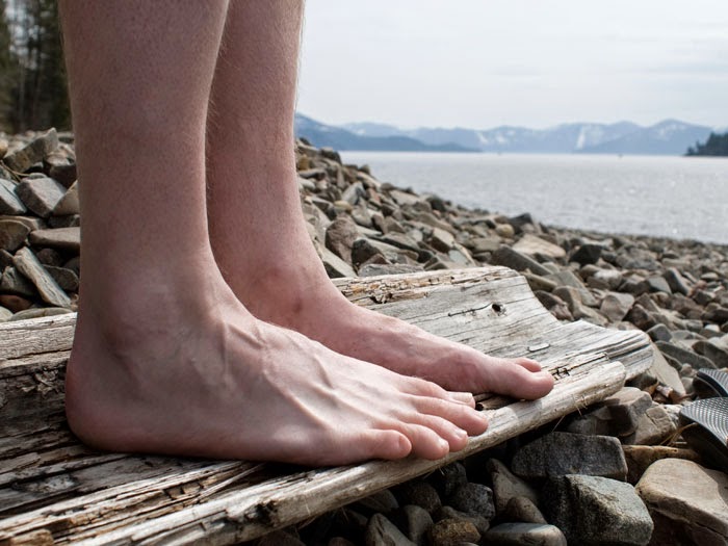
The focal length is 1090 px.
The rock near (570, 457) sits 693mm from the camera.
